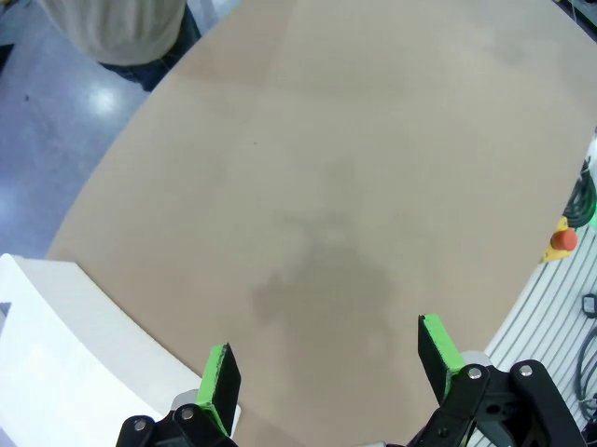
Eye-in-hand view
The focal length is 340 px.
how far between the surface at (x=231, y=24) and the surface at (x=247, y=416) Just about 0.567 metres.
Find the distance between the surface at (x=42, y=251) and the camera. Approximately 1.448 metres.
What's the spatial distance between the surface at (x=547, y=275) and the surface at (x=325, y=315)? It comes to 0.458 metres.
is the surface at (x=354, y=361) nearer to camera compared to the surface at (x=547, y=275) yes
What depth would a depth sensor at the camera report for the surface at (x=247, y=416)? 0.408 metres or so.
